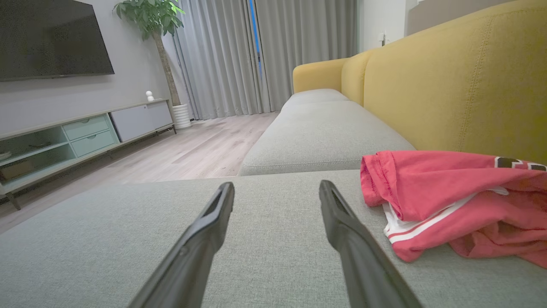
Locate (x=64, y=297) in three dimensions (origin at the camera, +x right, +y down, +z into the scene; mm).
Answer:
(-244, 147, 230)

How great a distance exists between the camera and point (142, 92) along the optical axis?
2779 mm

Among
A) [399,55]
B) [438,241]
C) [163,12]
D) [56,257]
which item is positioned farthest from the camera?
[163,12]

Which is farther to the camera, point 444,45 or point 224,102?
point 224,102

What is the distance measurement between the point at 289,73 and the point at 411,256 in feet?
11.695

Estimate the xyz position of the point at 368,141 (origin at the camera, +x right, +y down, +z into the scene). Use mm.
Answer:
(286, -89, 633)

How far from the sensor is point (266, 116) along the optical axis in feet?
10.724

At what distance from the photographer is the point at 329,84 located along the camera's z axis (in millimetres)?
2495

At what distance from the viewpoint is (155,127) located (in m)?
2.583

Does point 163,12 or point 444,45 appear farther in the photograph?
point 163,12

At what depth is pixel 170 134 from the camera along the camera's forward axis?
9.936 feet

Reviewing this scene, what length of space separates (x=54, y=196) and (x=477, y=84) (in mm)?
2309

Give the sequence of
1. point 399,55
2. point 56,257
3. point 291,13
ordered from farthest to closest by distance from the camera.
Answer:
point 291,13
point 399,55
point 56,257

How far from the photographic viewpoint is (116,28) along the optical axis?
7.982ft

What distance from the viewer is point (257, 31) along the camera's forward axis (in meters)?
3.195

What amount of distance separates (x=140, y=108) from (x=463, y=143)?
279.0 cm

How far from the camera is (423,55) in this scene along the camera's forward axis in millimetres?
616

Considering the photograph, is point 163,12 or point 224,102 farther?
point 224,102

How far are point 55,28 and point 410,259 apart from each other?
295.7 centimetres

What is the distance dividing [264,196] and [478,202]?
0.904 feet

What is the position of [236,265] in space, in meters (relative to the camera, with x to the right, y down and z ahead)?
(-0.042, 0.106, 0.237)

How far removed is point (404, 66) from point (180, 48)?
3784mm

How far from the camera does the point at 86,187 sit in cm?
154.7
